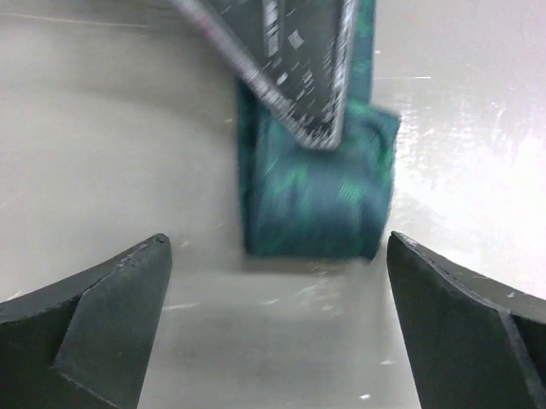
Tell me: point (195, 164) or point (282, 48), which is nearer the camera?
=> Point (282, 48)
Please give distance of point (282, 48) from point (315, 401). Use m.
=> Approx. 0.133 m
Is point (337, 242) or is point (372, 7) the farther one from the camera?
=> Point (372, 7)
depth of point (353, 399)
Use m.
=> Approx. 0.150 m
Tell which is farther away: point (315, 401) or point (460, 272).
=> Point (315, 401)
